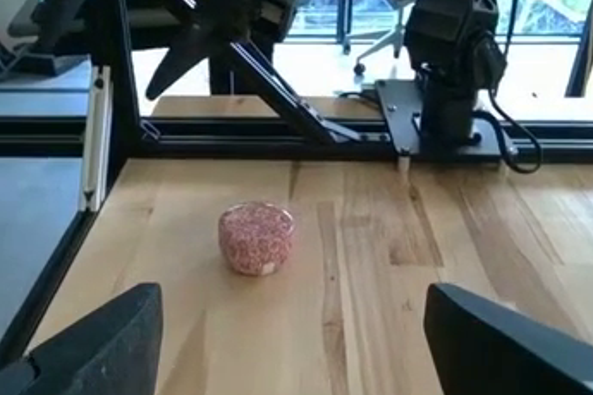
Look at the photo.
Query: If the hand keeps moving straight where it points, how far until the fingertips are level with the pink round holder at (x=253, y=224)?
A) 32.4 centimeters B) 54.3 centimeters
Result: A
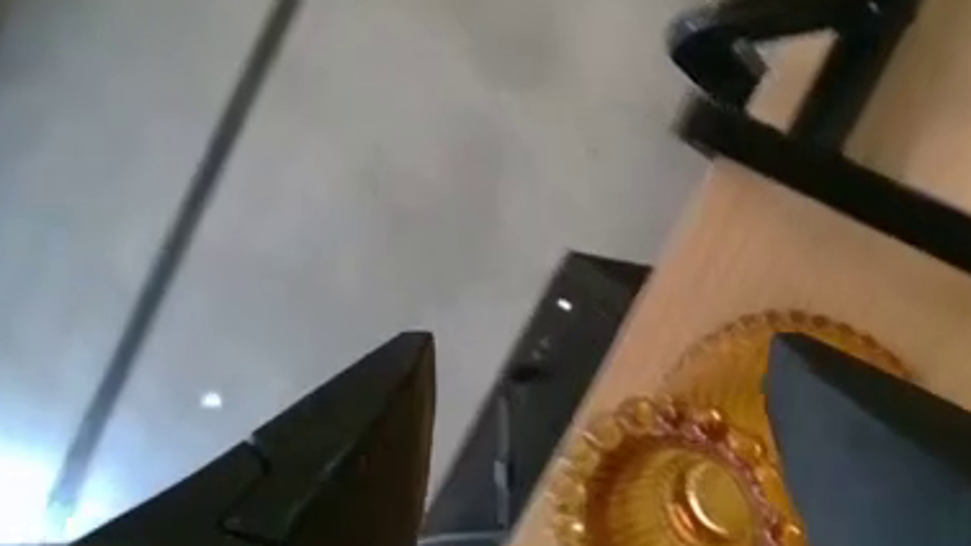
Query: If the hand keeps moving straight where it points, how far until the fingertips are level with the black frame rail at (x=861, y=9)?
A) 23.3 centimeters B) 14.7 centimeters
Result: A
